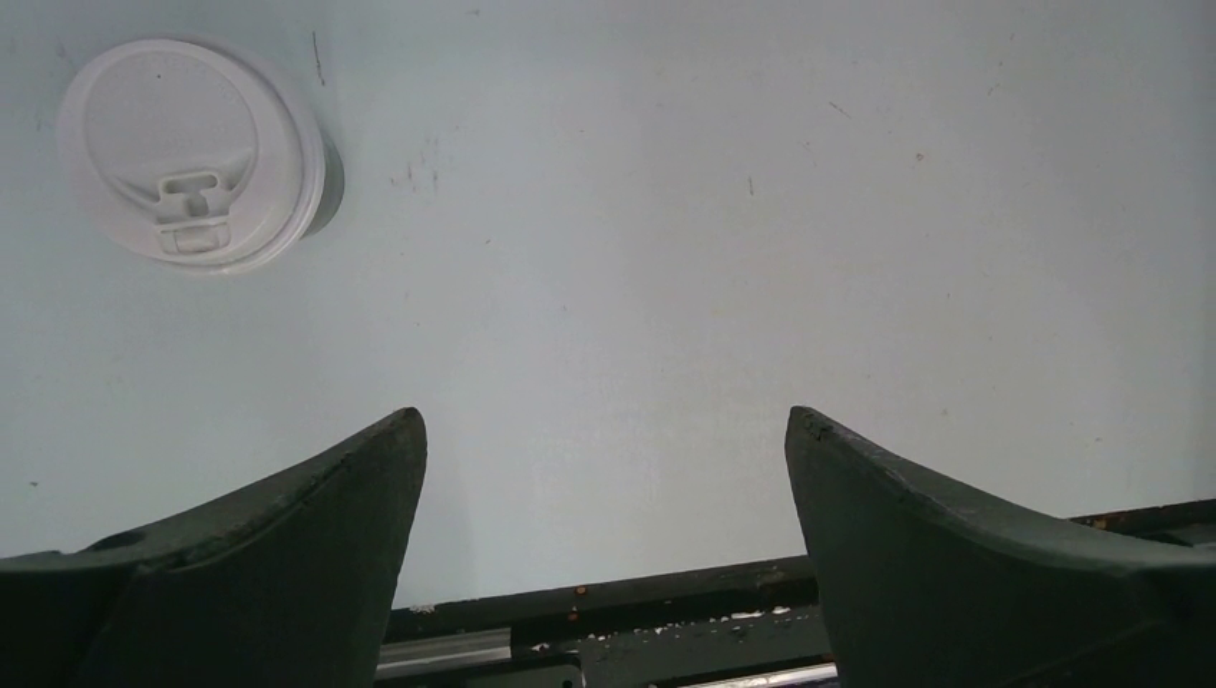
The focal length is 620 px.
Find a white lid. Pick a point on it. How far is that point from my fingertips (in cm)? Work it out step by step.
Where the fingertips would meet: pixel (604, 420), depth: about 14.9 cm
White lid: pixel (191, 149), depth: about 22.5 cm
Ahead = object depth - fingertip depth = 22.5 - 14.9 = 7.6 cm
Right of the fingertips: about -15.3 cm
Down from the fingertips: about -9.0 cm
Total distance = sqrt(ahead^2 + right^2 + down^2) = sqrt(7.6^2 + (-15.3)^2 + (-9.0)^2) = 19.3 cm
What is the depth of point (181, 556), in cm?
6.6
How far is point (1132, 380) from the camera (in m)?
0.411
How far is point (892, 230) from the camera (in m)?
0.370
